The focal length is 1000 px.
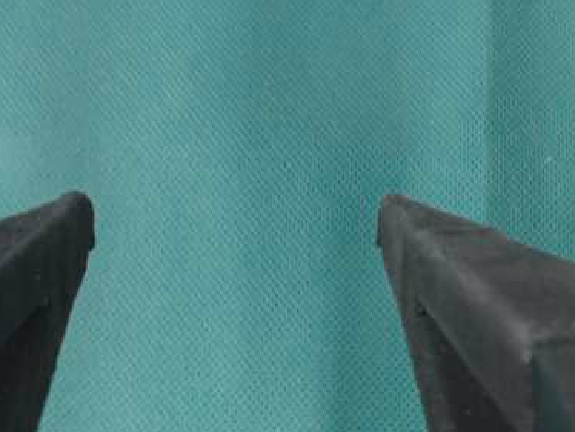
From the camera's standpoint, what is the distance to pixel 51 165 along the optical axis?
0.236m

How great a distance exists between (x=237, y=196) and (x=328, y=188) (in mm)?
21

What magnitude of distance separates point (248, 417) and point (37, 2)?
11.3 cm

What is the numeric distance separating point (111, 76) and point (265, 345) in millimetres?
75

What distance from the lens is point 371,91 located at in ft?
0.792

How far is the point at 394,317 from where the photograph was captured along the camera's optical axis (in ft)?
0.752

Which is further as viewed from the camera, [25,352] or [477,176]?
[477,176]

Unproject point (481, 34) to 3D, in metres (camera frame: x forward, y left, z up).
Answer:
(0.245, -0.048, 0.044)

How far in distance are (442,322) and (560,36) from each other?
0.142 m

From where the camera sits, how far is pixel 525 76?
0.243 m

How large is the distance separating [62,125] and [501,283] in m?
0.154

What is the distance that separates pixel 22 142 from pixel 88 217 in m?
0.094

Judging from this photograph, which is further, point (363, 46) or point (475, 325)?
point (363, 46)

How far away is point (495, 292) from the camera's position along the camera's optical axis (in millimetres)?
105

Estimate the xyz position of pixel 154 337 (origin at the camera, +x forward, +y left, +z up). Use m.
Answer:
(0.227, 0.030, -0.028)

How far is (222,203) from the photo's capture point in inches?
9.23

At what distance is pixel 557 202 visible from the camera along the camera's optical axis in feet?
0.773

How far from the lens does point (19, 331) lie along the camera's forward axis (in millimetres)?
129

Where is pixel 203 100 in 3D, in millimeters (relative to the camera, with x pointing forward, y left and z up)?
(240, 20, 28)

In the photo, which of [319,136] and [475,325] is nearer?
[475,325]

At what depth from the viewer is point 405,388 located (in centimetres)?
22.5
